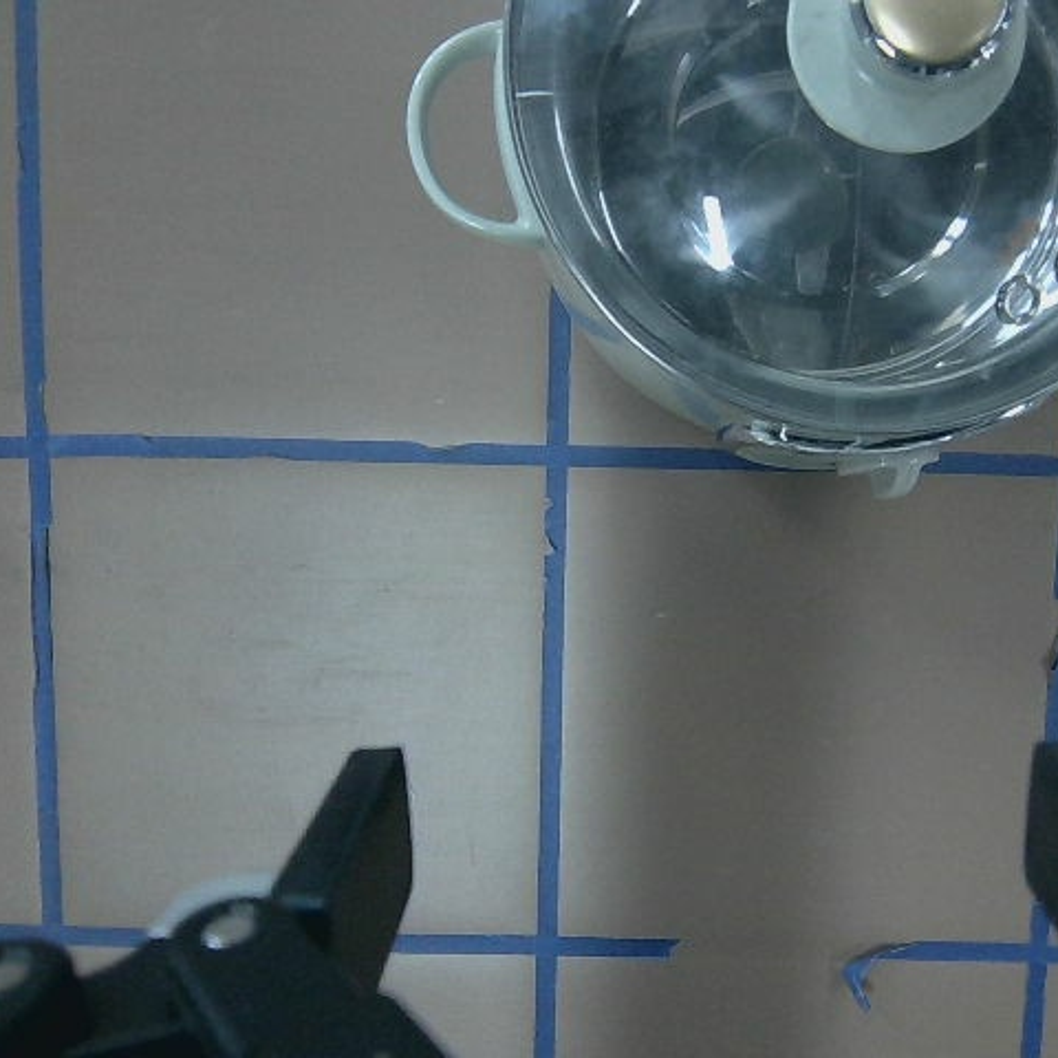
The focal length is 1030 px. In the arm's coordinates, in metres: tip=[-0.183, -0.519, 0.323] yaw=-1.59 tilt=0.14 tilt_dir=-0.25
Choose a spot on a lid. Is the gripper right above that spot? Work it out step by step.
Lid: pixel (856, 292)
Going straight down, the gripper lands at: (661, 560)
Gap right in the picture ≈ 0.072 m
Gap up in the picture ≈ 0.109 m
Picture right, in the arm's axes = (cos(yaw), sin(yaw)) = (cos(-1.59), sin(-1.59)) = (-0.019, -1.000)
Picture up, in the arm's axes = (-sin(yaw), cos(yaw)) = (1.000, -0.019)
Move = gap right · picture right + gap up · picture up = 0.072 · (-0.019, -1.000) + 0.109 · (1.000, -0.019) = (0.108, -0.074) m
Target = tip + move = (-0.183, -0.519) + (0.108, -0.074) = (-0.075, -0.593) m
Length of the move = √(0.108² + (-0.074)²) = 0.131 m
Lined up (within 0.02 m)? 0.131 ≥ 0.02, so no
